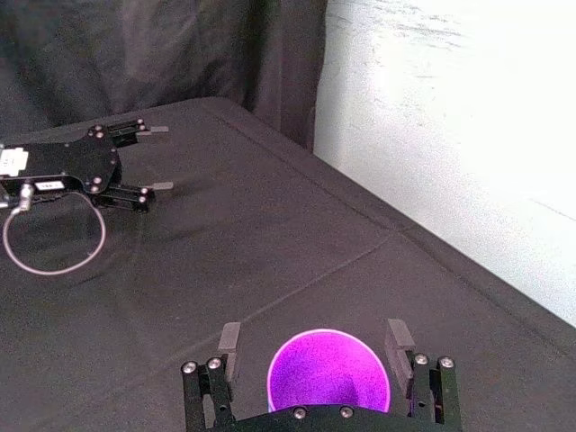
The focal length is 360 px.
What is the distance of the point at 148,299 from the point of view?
35.9 cm

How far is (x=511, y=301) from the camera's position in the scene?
35.3 centimetres

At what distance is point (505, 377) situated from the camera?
11.55 inches

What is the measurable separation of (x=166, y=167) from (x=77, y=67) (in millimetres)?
308

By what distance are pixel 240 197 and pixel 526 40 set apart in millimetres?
469

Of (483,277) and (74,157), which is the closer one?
(74,157)

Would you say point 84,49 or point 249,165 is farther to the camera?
point 84,49

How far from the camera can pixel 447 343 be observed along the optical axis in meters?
0.319

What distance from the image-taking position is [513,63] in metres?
0.531

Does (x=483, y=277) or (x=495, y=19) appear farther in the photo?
(x=495, y=19)

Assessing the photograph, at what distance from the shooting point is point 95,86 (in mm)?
696

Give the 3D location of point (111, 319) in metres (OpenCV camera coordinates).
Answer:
(-0.174, 0.094, 0.340)

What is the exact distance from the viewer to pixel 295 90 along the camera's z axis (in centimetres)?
81.6

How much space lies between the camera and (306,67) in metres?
0.765

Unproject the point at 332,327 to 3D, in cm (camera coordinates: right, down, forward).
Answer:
(3.9, 9.9, 33.4)

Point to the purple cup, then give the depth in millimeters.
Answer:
[328,371], 248 millimeters

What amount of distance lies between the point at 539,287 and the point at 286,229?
481mm

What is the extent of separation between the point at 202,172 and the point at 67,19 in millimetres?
382
